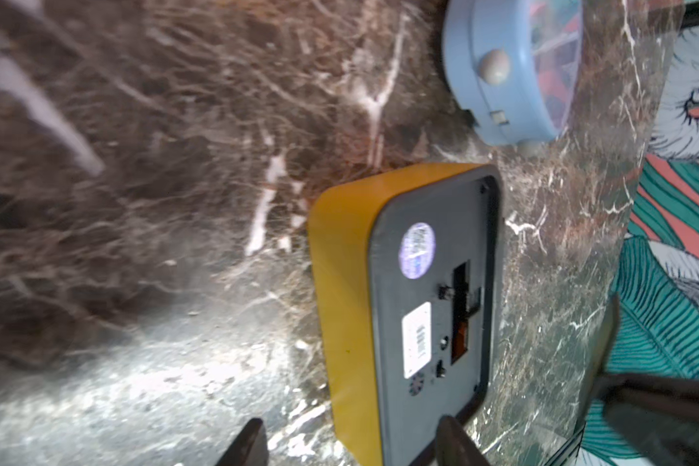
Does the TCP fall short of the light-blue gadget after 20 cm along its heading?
no

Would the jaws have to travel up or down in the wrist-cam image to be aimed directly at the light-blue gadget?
up

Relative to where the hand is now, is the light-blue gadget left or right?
right

